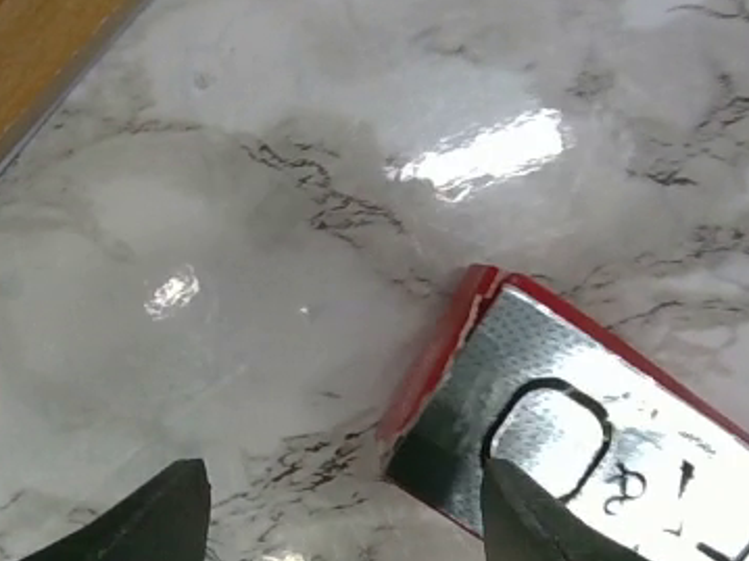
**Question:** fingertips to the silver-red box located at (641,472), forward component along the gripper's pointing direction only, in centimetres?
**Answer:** 1 centimetre

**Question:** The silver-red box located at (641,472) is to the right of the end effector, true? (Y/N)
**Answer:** Y

